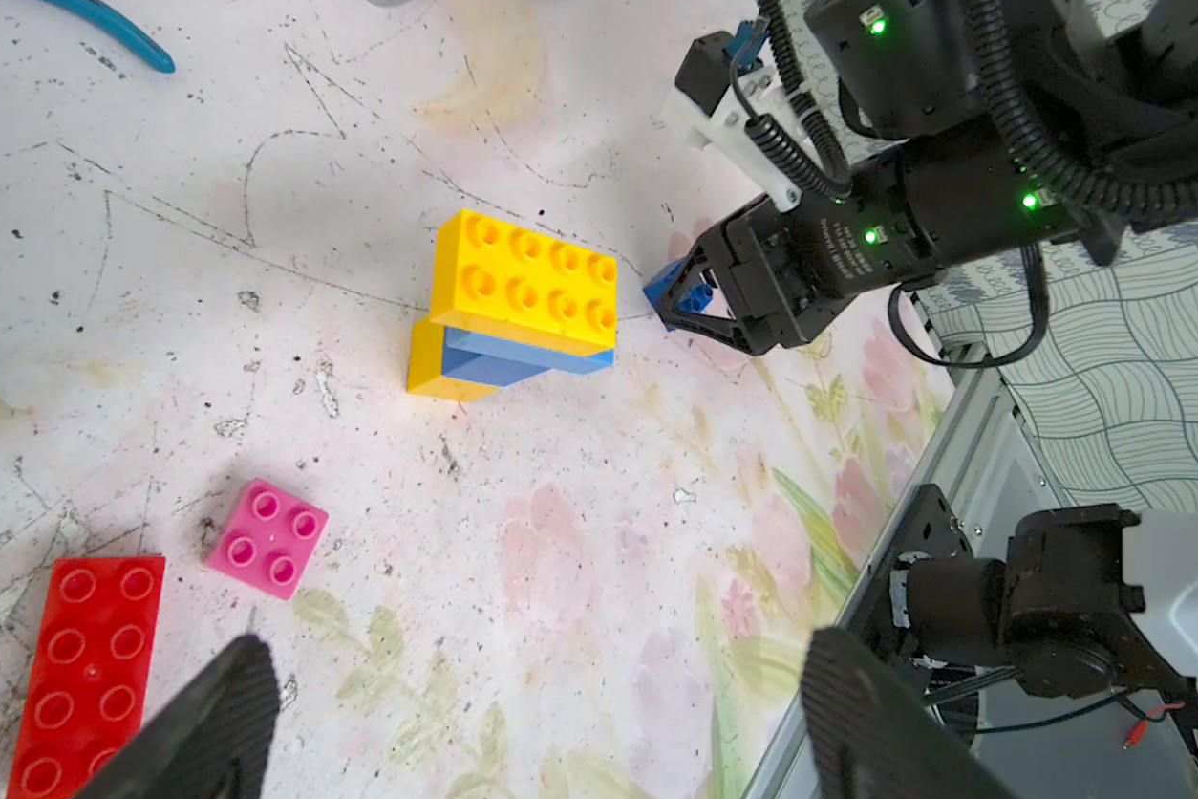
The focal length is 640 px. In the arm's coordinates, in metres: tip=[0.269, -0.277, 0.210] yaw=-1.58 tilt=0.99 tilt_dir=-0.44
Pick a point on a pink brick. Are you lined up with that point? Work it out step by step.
Pink brick: pixel (268, 541)
Spot straight below the gripper: (268, 622)
Gap right in the image ≈ -0.008 m
Gap up in the image ≈ 0.027 m
Image right, in the arm's axes = (cos(yaw), sin(yaw)) = (cos(-1.58), sin(-1.58)) = (-0.009, -1.000)
Image up, in the arm's axes = (-sin(yaw), cos(yaw)) = (1.000, -0.009)
Move = gap right × image right + gap up × image up = -0.008 × (-0.009, -1.000) + 0.027 × (1.000, -0.009) = (0.027, 0.008) m
Goal = tip + move = (0.269, -0.277) + (0.027, 0.008) = (0.296, -0.269) m
Distance to move = √(0.027² + 0.008²) = 0.028 m
Lined up (within 0.02 m)? 0.028 ≥ 0.02, so no
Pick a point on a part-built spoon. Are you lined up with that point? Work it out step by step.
Part-built spoon: pixel (524, 304)
Spot straight below the gripper: (268, 622)
Gap right in the image ≈ 0.040 m
Gap up in the image ≈ 0.090 m
Image right, in the arm's axes = (cos(yaw), sin(yaw)) = (cos(-1.58), sin(-1.58)) = (-0.009, -1.000)
Image up, in the arm's axes = (-sin(yaw), cos(yaw)) = (1.000, -0.009)
Move = gap right × image right + gap up × image up = 0.040 × (-0.009, -1.000) + 0.090 × (1.000, -0.009) = (0.090, -0.041) m
Goal = tip + move = (0.269, -0.277) + (0.090, -0.041) = (0.359, -0.318) m
Distance to move = √(0.090² + (-0.041)²) = 0.099 m
Lined up (within 0.02 m)? 0.099 ≥ 0.02, so no
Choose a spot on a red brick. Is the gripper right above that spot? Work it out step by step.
Red brick: pixel (89, 679)
Spot straight below the gripper: (268, 622)
Gap right in the image ≈ -0.055 m
Gap up in the image ≈ -0.014 m
Image right, in the arm's axes = (cos(yaw), sin(yaw)) = (cos(-1.58), sin(-1.58)) = (-0.009, -1.000)
Image up, in the arm's axes = (-sin(yaw), cos(yaw)) = (1.000, -0.009)
Move = gap right × image right + gap up × image up = -0.055 × (-0.009, -1.000) + (-0.014) × (1.000, -0.009) = (-0.014, 0.055) m
Goal = tip + move = (0.269, -0.277) + (-0.014, 0.055) = (0.255, -0.222) m
Distance to move = √((-0.014)² + 0.055²) = 0.057 m
Lined up (within 0.02 m)? 0.057 ≥ 0.02, so no
